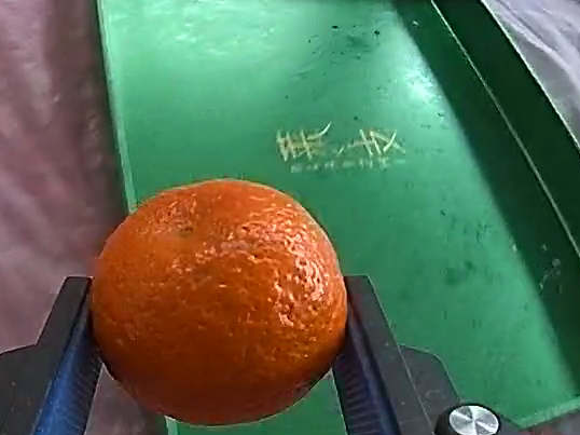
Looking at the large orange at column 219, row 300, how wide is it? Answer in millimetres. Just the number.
41
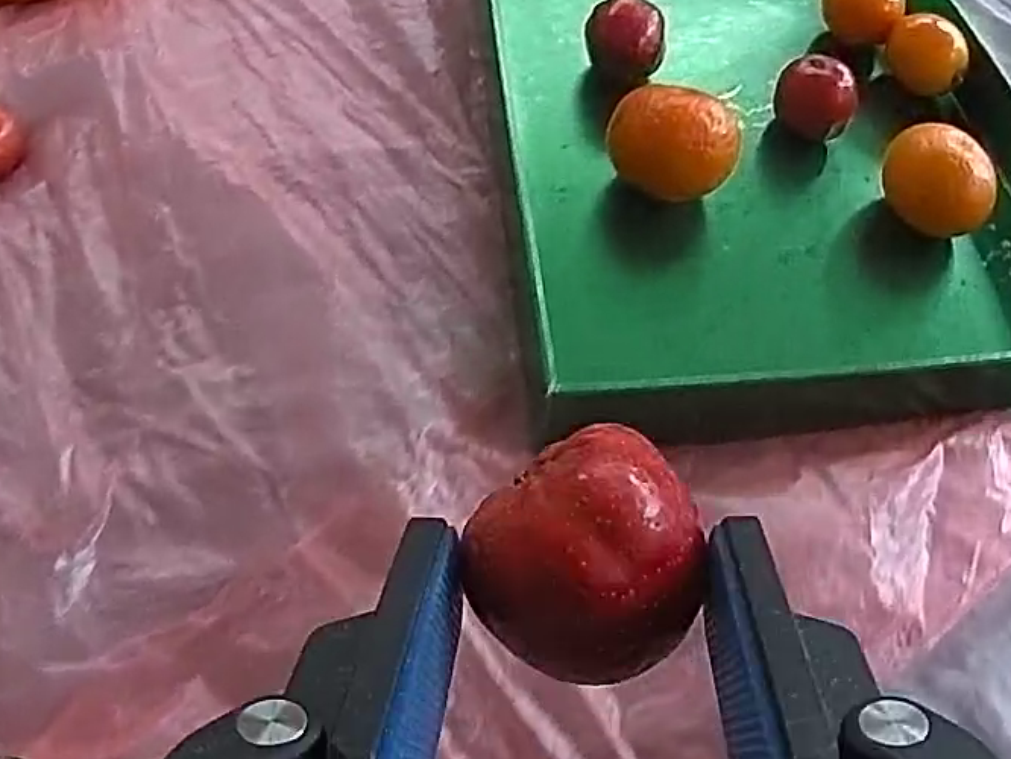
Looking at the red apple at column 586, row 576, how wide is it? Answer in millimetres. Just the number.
31
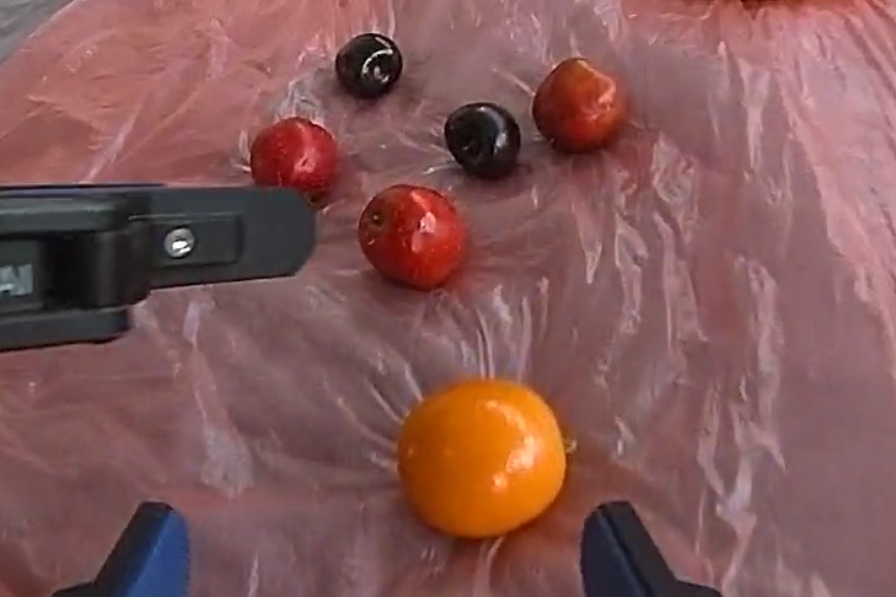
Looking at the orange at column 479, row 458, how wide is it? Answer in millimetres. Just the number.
41
